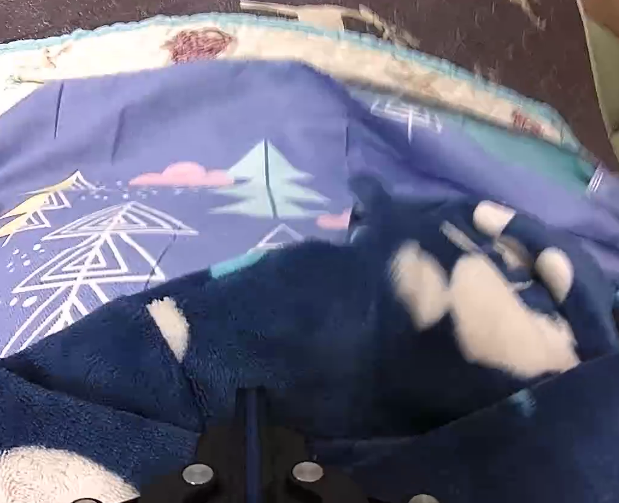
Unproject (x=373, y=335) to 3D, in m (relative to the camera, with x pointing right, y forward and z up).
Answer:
(0.021, 0.116, -0.026)

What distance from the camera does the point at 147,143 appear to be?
34.9 cm

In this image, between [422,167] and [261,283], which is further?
[422,167]

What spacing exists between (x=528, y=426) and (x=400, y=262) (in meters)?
0.070

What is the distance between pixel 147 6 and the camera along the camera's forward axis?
521 millimetres

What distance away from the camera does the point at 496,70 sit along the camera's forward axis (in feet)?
2.161

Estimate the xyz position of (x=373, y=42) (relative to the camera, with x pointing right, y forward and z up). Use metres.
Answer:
(0.117, 0.541, 0.346)

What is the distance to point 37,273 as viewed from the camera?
172 millimetres

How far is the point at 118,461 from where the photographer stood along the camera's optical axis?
0.071 m

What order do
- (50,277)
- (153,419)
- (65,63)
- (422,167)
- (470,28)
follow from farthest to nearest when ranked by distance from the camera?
(470,28)
(65,63)
(422,167)
(50,277)
(153,419)

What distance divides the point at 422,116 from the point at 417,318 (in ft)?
0.948

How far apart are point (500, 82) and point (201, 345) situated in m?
0.798

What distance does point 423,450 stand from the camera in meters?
0.087

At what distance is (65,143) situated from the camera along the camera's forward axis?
323mm

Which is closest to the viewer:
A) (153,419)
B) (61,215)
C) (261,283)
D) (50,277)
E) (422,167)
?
(153,419)

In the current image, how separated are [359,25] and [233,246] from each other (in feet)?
1.810

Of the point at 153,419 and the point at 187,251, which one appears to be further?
the point at 187,251

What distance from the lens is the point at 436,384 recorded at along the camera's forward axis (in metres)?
0.107

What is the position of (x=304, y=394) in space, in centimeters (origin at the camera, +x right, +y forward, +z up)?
(-0.1, 10.6, -4.2)

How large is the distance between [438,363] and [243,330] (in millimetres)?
64

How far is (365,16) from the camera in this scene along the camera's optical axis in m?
0.584

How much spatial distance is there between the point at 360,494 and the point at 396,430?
4.4cm

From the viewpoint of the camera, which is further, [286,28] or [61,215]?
[286,28]
